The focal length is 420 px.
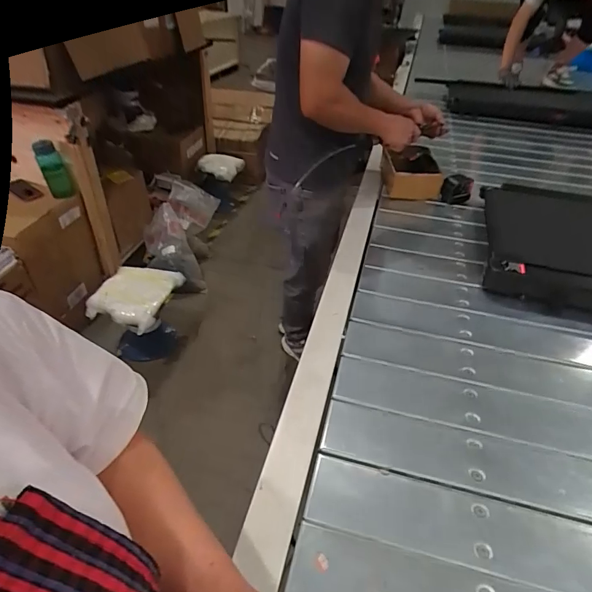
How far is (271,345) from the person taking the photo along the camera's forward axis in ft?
6.03

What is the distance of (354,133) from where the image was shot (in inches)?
41.85

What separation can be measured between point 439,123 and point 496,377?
2.771ft

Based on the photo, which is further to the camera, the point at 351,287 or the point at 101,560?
the point at 351,287

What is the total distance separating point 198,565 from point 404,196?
1222mm

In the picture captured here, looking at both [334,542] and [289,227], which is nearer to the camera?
[334,542]

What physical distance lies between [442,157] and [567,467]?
1.41 m

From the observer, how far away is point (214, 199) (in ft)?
7.39

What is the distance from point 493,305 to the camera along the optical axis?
3.055 ft

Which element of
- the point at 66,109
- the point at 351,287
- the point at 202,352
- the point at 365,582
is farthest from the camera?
the point at 202,352

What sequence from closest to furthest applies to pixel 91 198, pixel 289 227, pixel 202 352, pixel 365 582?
pixel 365 582, pixel 289 227, pixel 91 198, pixel 202 352

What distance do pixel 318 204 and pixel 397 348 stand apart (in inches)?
23.55

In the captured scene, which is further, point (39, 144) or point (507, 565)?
point (39, 144)

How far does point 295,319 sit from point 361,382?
867 mm

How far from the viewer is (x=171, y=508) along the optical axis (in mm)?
341

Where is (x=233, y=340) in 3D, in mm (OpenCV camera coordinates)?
(-291, 206, 1925)

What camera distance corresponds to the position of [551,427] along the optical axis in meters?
0.68

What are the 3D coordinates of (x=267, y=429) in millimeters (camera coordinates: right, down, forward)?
(-106, 495, 1543)

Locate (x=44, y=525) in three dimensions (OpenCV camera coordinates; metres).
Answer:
(-0.113, 0.103, 0.187)

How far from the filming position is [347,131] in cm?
106.2

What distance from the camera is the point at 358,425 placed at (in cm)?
66.6

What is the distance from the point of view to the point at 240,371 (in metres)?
1.83

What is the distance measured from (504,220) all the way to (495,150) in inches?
32.83
